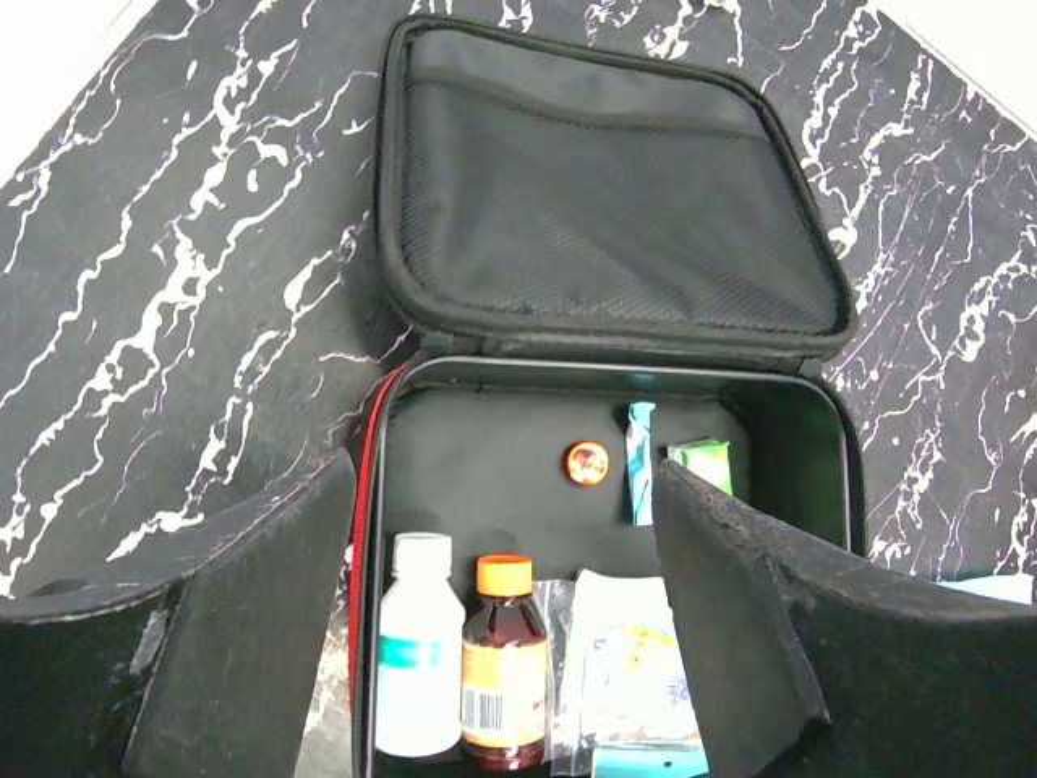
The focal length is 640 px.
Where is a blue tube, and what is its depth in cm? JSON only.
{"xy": [640, 454], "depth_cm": 37.4}
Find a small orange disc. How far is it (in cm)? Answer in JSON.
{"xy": [585, 462], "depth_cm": 36.8}
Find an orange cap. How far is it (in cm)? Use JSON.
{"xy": [504, 576], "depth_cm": 32.3}
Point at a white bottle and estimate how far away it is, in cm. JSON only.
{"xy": [418, 649], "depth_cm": 30.1}
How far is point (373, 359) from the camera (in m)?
0.359
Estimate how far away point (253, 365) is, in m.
0.342
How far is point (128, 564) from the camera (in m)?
0.086
